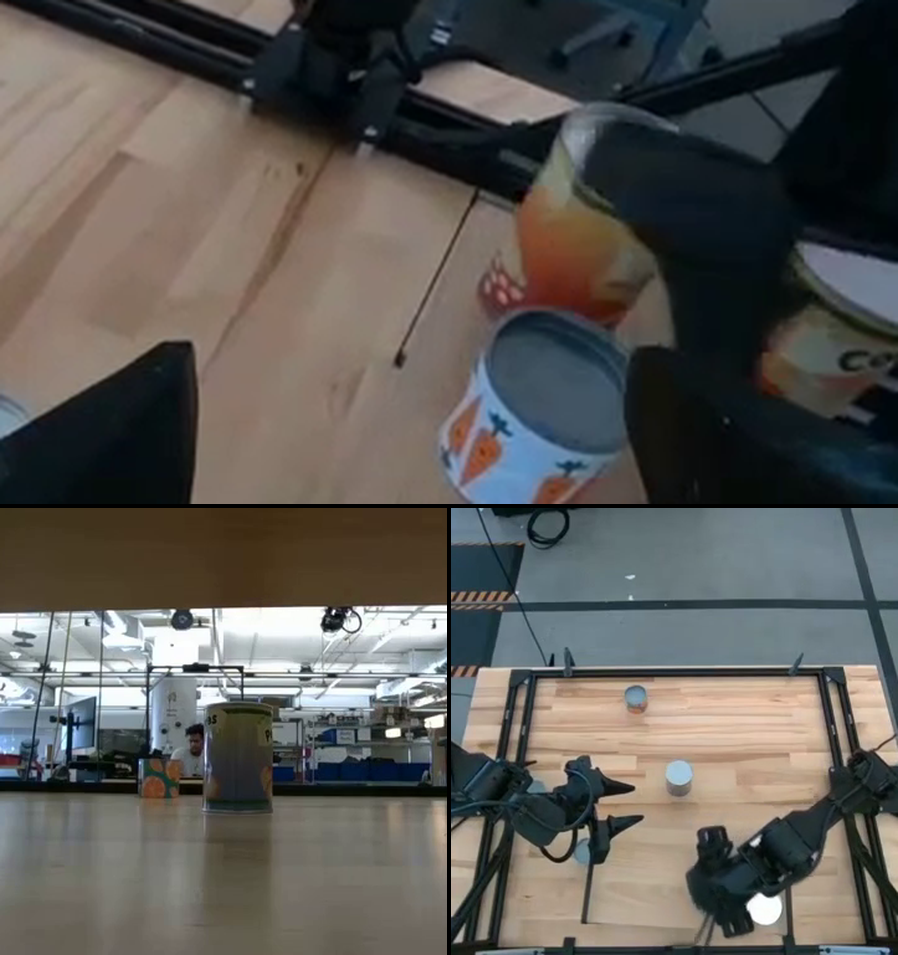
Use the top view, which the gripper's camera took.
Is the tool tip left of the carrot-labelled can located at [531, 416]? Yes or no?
Yes.
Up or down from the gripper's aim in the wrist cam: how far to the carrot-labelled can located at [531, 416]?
103 mm down.
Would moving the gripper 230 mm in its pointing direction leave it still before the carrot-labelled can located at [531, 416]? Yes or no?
No.
